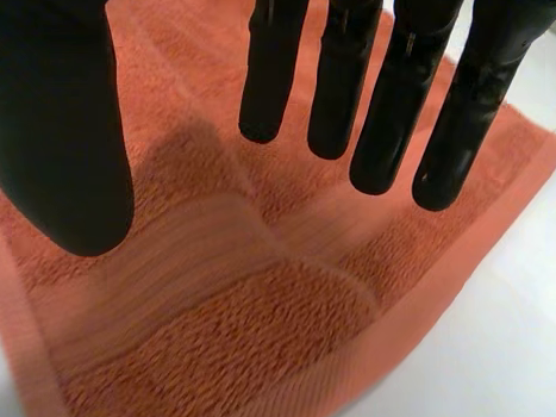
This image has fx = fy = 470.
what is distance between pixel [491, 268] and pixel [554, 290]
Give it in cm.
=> Estimated: 4.1 cm.
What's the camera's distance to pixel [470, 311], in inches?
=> It's roughly 8.1 in from the lens.
